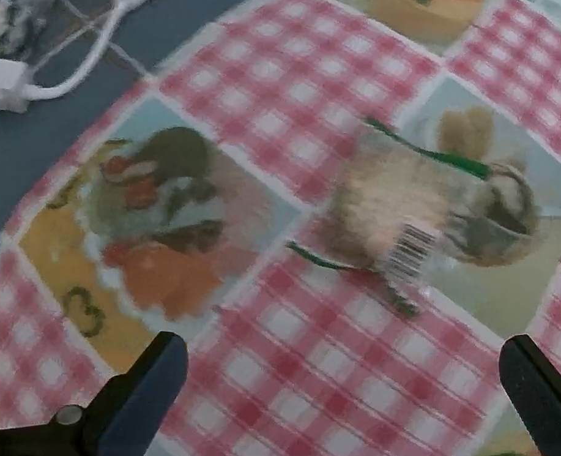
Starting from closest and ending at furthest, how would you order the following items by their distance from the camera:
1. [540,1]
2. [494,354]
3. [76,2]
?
[494,354]
[540,1]
[76,2]

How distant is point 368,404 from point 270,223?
0.092 meters

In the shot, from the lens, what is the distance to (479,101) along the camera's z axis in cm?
19.4

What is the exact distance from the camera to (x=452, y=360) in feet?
0.490

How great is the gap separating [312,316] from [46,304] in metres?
0.137

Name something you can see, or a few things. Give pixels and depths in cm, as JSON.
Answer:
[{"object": "barcode", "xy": [410, 254], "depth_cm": 14.7}]

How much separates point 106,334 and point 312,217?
0.114m

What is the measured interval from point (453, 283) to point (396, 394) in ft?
0.189

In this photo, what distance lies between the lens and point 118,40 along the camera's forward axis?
225 millimetres

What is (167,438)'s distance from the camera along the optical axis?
145 millimetres

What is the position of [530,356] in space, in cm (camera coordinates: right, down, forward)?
(6.3, 3.4, 7.8)

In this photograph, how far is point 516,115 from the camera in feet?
0.624

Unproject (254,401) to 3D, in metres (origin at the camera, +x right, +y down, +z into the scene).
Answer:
(-0.013, 0.074, 0.149)

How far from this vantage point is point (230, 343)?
158 millimetres

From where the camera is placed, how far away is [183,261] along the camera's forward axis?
0.171m

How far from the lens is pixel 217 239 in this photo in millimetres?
174

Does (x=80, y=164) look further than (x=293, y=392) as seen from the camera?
Yes

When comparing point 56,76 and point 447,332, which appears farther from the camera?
point 56,76
